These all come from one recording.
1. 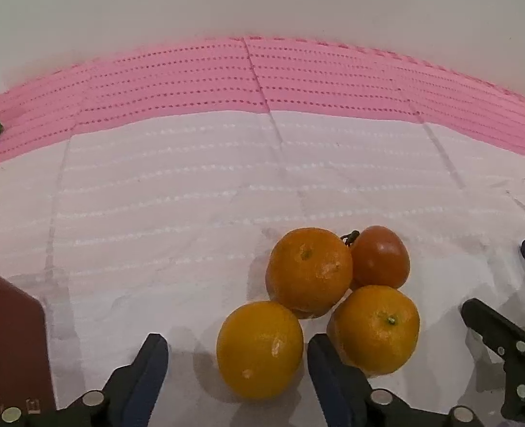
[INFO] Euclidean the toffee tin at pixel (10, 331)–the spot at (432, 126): 34 cm.
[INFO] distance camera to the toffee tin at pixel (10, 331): 9 cm.
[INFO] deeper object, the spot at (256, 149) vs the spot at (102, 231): The spot at (256, 149).
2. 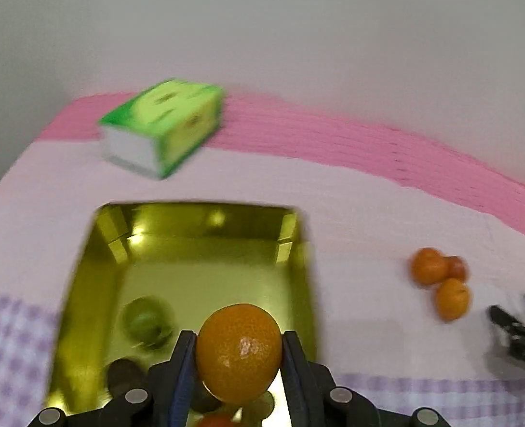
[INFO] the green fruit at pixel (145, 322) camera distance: 18 cm.
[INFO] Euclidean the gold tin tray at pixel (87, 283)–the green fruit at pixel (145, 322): 6 cm.
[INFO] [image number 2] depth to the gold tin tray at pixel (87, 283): 20 cm.
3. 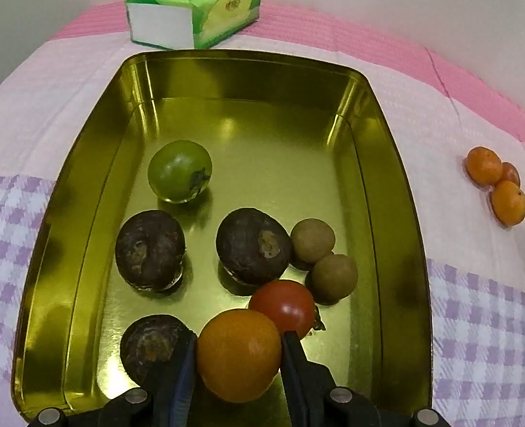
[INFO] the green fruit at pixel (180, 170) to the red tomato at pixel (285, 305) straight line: 9 cm.
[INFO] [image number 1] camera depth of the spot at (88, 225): 15 cm.
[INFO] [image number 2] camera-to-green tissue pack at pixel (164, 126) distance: 29 cm.
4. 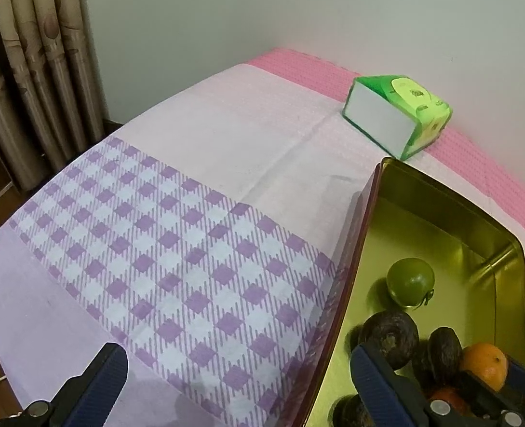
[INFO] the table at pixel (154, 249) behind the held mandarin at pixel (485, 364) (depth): 7 cm.
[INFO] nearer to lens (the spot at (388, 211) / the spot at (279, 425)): The spot at (279, 425).
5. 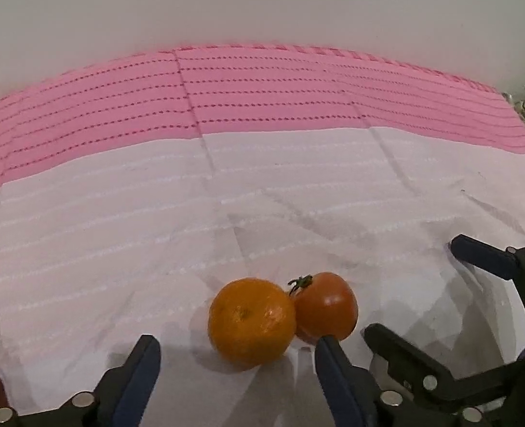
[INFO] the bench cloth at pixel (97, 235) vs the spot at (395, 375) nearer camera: The spot at (395, 375).
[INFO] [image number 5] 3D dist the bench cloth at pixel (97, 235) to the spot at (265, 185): 11 cm.
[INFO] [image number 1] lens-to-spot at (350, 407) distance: 7 cm.
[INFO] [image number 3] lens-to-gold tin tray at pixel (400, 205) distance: 15 cm.
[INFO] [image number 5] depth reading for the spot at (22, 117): 20 cm.
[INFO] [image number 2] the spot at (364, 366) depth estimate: 21 cm.
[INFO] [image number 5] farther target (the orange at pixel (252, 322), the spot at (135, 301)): The spot at (135, 301).
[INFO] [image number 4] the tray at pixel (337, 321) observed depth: 14 cm.
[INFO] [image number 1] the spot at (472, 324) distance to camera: 14 cm.
